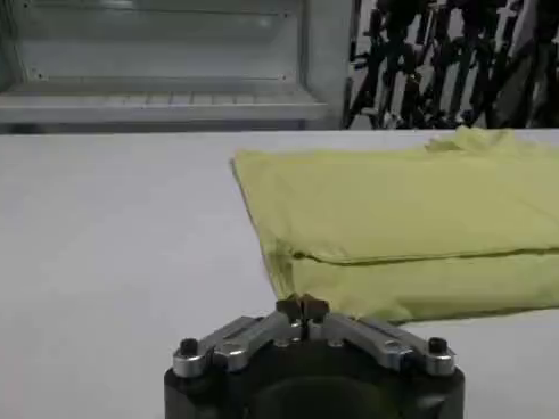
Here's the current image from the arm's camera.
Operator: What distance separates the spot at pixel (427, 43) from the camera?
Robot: About 100.9 cm.
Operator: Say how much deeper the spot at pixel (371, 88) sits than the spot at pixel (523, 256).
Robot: About 96.1 cm.
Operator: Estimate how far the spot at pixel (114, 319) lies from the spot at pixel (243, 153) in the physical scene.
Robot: About 28.3 cm.
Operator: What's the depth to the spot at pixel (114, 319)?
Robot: About 22.2 cm.
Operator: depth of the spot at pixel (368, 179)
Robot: About 42.1 cm.
